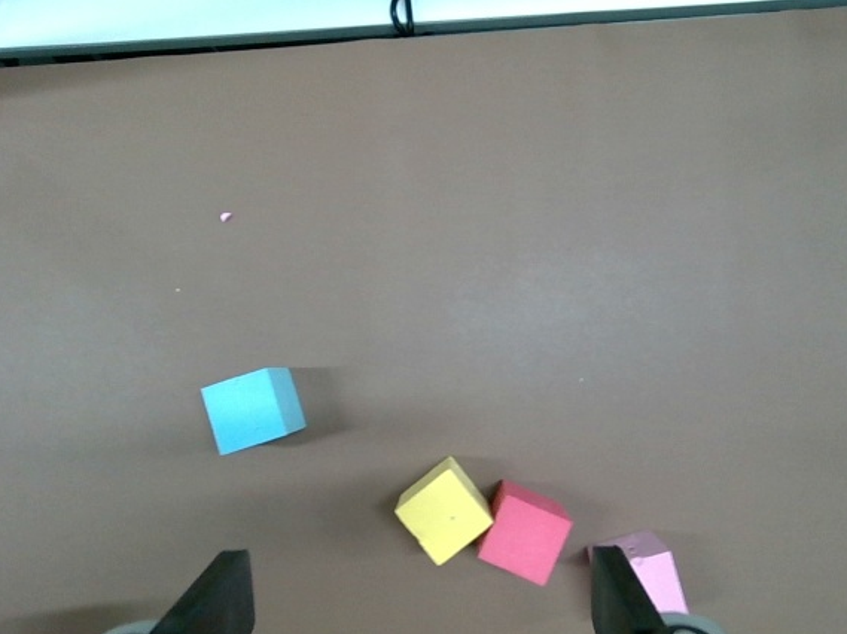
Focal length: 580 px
If you rotated the image a full 360 degrees, which side of the purple block at pixel <648, 554> would the sky blue block at pixel <255, 408> be on, right or left? Answer in JSON.
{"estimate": "left"}
Imagine a barrier running down the right edge of the frame. Which would be nearer to it sideways, the sky blue block at pixel <255, 408> or the purple block at pixel <648, 554>? Answer in JSON.
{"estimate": "the purple block"}
